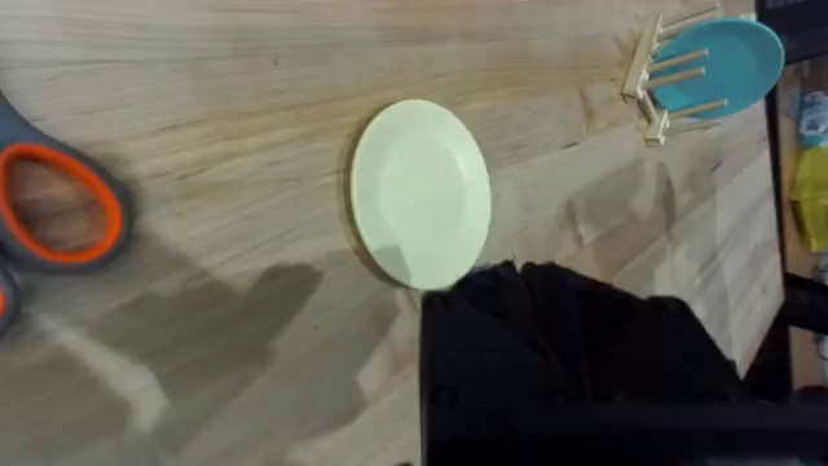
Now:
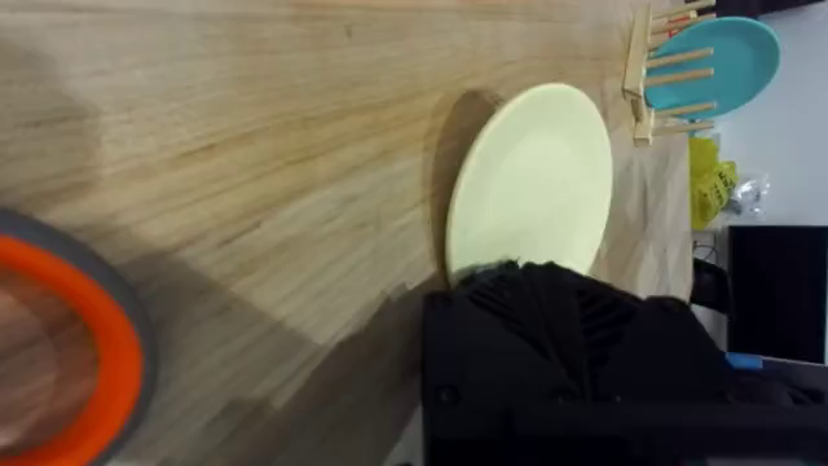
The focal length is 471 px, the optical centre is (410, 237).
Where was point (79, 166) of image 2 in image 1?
[102, 132]
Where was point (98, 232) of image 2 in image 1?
[111, 163]
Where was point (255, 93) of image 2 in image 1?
[204, 98]
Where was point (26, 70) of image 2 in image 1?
[81, 89]
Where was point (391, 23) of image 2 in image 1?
[314, 54]
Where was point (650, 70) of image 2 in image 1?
[655, 74]
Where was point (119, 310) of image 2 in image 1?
[111, 194]
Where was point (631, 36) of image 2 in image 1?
[638, 44]
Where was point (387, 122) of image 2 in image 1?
[308, 116]
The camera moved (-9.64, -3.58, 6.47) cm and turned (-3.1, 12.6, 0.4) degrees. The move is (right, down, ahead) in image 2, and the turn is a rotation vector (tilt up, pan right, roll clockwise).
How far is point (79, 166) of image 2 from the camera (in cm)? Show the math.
Match in image 1: (102, 132)
Lens distortion: small
Corrected for the turn = (102, 132) rotated by (3.1, -12.6, -0.4) degrees = (-82, 84)
Disparity in x = -82 − 79 = -161 px
Pixels from centre = -82 − 410 = -492 px
Depth = (focal length × move right − pixels from centre × move ahead) / disparity = (471 × (-9.64) − (-492) × 6.47) / (-161) = (-4540.44 − (-3183.24)) / (-161) = -1357.2 / (-161) = 8.4 cm
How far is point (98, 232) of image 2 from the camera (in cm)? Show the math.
Match in image 1: (111, 163)
Lens distortion: small
Corrected for the turn = (111, 163) rotated by (3.1, -12.6, -0.4) degrees = (-67, 122)
Disparity in x = -67 − 98 = -165 px
Pixels from centre = -67 − 410 = -477 px
Depth = (focal length × move right − pixels from centre × move ahead) / disparity = (471 × (-9.64) − (-477) × 6.47) / (-165) = (-4540.44 − (-3086.19)) / (-165) = -1454.25 / (-165) = 8.8 cm
